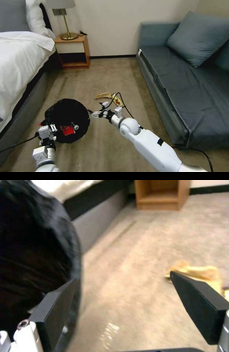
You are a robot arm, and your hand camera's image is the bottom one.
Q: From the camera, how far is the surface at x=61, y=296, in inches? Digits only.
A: 3.8
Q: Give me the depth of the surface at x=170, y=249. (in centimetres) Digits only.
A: 66.6
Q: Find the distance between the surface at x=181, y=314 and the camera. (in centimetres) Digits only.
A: 41.1
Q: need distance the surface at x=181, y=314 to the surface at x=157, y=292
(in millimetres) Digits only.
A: 106
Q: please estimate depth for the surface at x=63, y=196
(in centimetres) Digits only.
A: 67.0
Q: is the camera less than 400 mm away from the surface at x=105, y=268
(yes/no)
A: No.
